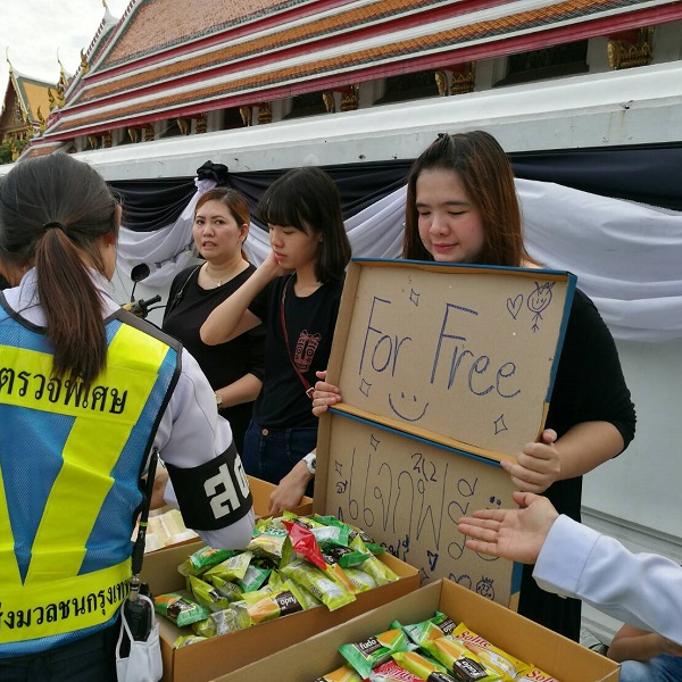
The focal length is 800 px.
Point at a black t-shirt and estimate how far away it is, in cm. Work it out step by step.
Position in the image: (222, 354)
Edges: (185, 269), (240, 451)
Apparent size = sqrt((240 - 185)**2 + (451 - 269)**2) = 190 px
Physical size ~ 57.1 cm
Depth = focal length * physical size / apparent size = 800 * 57.1 / 190 = 240.4 cm
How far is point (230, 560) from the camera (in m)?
1.45
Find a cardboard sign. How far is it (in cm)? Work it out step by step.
Position in the image: (451, 349)
Edges: (335, 338), (556, 363)
Apparent size = sqrt((556 - 335)**2 + (363 - 338)**2) = 222 px
Physical size ~ 40.9 cm
Depth = focal length * physical size / apparent size = 800 * 40.9 / 222 = 147.4 cm
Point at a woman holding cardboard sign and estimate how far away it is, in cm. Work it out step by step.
Position in the image: (587, 363)
Edges: (443, 134), (576, 639)
Apparent size = sqrt((576 - 443)**2 + (639 - 134)**2) = 522 px
Physical size ~ 96.7 cm
Depth = focal length * physical size / apparent size = 800 * 96.7 / 522 = 148.2 cm
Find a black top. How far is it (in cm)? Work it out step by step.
Position in the image: (571, 408)
Edges: (550, 626), (595, 306)
Apparent size = sqrt((595 - 550)**2 + (626 - 306)**2) = 323 px
Physical size ~ 56.8 cm
Depth = focal length * physical size / apparent size = 800 * 56.8 / 323 = 140.7 cm
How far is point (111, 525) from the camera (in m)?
1.19
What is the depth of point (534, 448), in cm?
131.3
